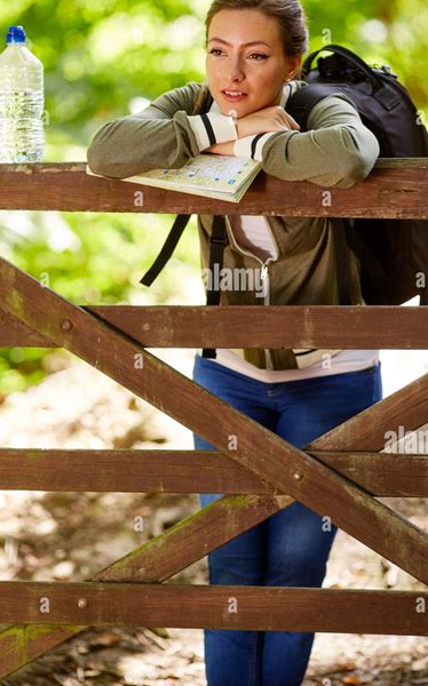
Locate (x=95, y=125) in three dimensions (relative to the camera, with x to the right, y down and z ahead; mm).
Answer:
(-602, -1107, 10818)

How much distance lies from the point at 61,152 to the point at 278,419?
5497mm

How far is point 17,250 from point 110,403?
112 centimetres

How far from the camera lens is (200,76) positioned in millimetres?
10856

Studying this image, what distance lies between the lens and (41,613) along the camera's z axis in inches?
197

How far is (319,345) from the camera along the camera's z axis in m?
4.70

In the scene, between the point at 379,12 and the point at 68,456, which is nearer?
the point at 68,456

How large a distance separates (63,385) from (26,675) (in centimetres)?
460

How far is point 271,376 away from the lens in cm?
505

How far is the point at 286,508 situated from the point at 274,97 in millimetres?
1053

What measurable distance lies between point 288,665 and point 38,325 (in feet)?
3.78

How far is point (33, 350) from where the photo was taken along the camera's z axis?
1238 centimetres

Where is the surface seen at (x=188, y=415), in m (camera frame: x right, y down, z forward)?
(-0.06, 0.16, 4.76)

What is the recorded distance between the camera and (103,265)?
11.5m

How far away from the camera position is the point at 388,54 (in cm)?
1222

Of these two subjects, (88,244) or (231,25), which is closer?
(231,25)

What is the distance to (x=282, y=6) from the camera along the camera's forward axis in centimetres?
468

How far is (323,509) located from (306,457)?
13 cm

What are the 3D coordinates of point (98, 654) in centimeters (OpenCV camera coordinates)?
(-42, 115, 789)

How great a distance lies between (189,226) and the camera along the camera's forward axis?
1206cm

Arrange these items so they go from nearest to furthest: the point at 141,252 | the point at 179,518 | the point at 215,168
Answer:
the point at 215,168
the point at 179,518
the point at 141,252

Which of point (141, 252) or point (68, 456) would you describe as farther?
point (141, 252)

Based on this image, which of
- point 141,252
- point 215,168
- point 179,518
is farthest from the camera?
point 141,252
